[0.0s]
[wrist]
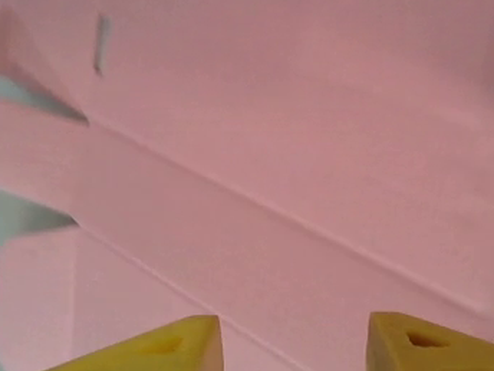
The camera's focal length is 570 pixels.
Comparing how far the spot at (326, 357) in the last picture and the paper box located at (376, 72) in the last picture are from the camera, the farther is the spot at (326, 357) in the last picture.
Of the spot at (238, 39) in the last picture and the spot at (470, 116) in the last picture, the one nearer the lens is the spot at (470, 116) in the last picture.
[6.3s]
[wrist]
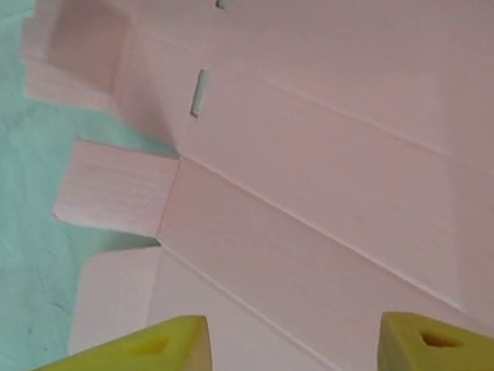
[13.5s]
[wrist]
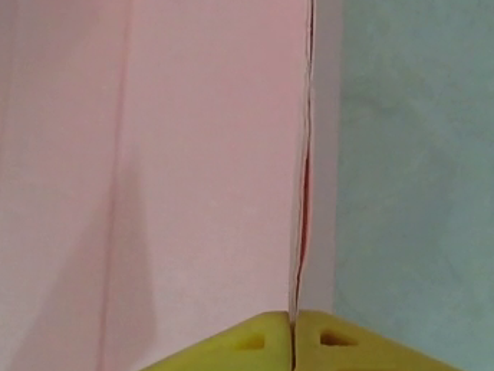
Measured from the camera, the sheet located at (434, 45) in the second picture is 166 millimetres away.
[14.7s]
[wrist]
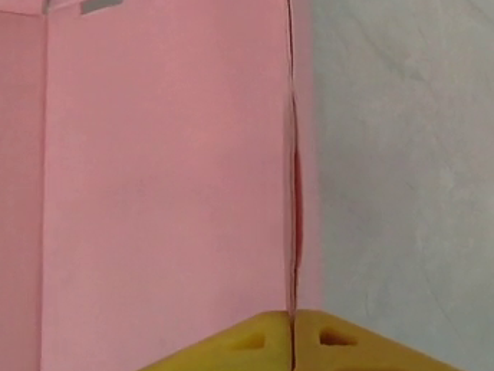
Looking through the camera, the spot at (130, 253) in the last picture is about 184 millimetres away.
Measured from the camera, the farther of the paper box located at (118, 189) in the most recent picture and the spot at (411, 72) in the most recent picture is the spot at (411, 72) in the most recent picture.
